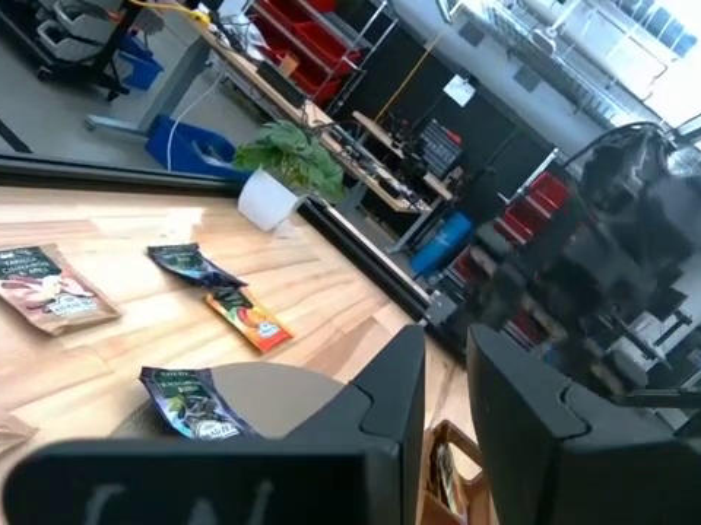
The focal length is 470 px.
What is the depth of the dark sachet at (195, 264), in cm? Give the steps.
Actual size ≈ 7.4 cm
Edges: (162, 245), (234, 286)
Apparent size = √((234 − 162)² + (286 − 245)²) = 83 px
Depth = focal length × actual size ÷ apparent size = 470 × 7.4 ÷ 83 = 41.9 cm
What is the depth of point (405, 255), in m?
4.712
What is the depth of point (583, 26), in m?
3.973
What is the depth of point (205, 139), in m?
2.895
